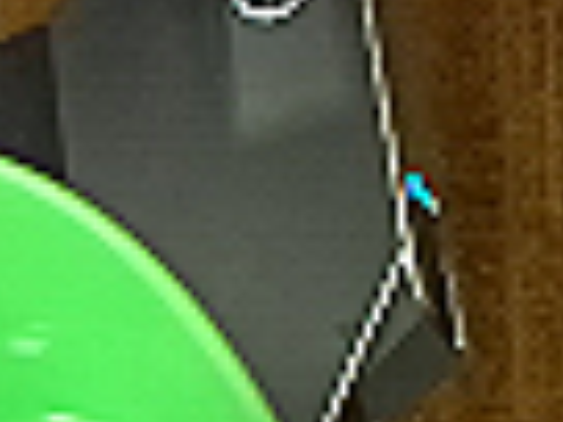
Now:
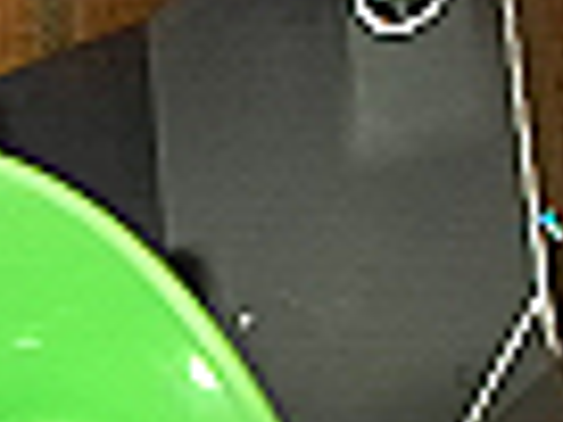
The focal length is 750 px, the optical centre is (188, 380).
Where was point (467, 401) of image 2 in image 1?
[345, 352]
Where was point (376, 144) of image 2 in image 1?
[257, 123]
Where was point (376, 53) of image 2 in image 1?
[251, 38]
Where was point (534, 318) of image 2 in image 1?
[399, 271]
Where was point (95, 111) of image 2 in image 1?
[6, 107]
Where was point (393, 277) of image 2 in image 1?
[276, 242]
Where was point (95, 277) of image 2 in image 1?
moved
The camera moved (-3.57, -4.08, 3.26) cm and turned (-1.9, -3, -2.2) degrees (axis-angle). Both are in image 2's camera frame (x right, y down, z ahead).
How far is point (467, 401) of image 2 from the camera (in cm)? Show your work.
Same point in image 1: (345, 352)
Lens distortion: small
Without the rotation = (345, 352) rotated by (1.9, 3, 2.2) degrees = (388, 333)
Parallax in x = 388 - 467 = -79 px
Pixels from centre = 388 - 188 = 200 px
Depth = (focal length * move right - pixels from centre * move ahead) / parallax = (750 * (-3.57) - 200 * 3.26) / (-79) = (-2677.5 - 652) / (-79) = -3329.5 / (-79) = 42.1 cm
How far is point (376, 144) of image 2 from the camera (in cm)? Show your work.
Same point in image 1: (257, 123)
Lens distortion: small
Without the rotation = (257, 123) rotated by (1.9, 3, 2.2) degrees = (308, 97)
Parallax in x = 308 - 376 = -68 px
Pixels from centre = 308 - 188 = 120 px
Depth = (focal length * move right - pixels from centre * move ahead) / parallax = (750 * (-3.57) - 120 * 3.26) / (-68) = (-2677.5 - 391.2) / (-68) = -3068.7 / (-68) = 45.1 cm
